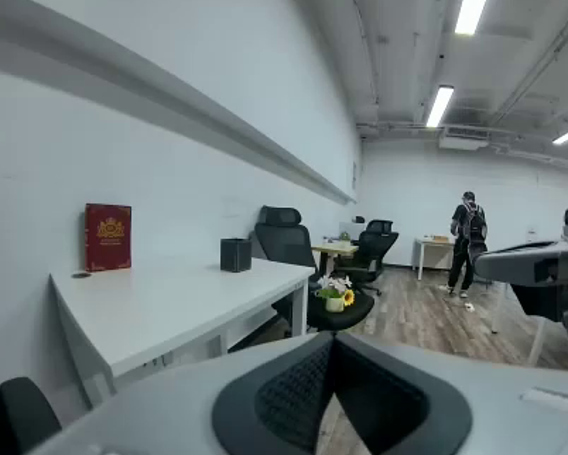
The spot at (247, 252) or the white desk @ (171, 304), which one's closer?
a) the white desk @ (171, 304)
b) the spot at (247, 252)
a
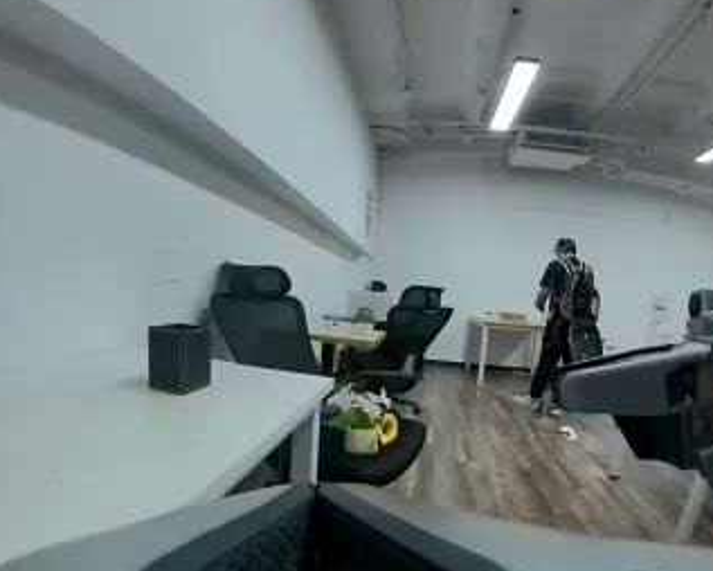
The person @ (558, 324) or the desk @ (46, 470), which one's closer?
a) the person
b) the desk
b
